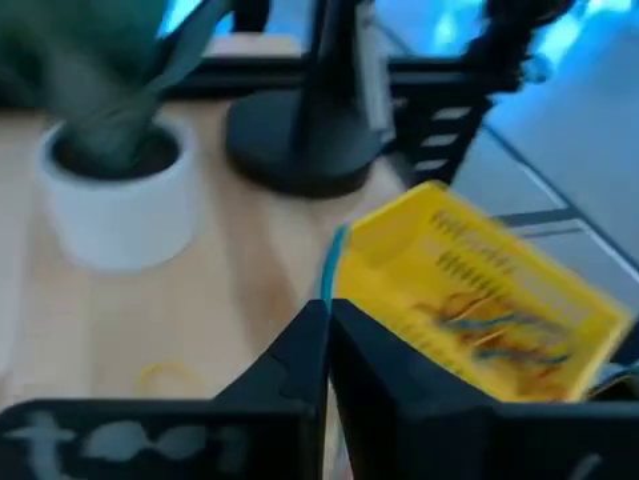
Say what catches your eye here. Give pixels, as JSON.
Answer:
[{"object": "blue band", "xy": [330, 260]}]

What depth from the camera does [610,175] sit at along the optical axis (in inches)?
86.73

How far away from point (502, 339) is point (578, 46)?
13.764 feet

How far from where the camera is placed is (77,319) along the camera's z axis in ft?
0.857

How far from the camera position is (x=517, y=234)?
172.5cm

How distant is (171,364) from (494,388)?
0.180 meters

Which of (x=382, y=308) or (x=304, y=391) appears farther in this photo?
(x=382, y=308)

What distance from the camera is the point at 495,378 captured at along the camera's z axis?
27.7 centimetres

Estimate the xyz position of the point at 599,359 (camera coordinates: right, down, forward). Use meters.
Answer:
(0.153, 0.065, 0.243)

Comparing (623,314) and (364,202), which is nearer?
(623,314)

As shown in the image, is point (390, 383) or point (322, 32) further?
point (322, 32)

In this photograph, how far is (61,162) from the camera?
0.839 ft

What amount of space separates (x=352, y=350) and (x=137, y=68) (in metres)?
0.202

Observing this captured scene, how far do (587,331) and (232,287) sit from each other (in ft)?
0.761

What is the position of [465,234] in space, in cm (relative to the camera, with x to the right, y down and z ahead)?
(10.6, -0.4, 32.1)

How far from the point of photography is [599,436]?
0.124ft

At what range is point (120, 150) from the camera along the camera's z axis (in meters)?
0.248

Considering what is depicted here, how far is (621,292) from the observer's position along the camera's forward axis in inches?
62.49
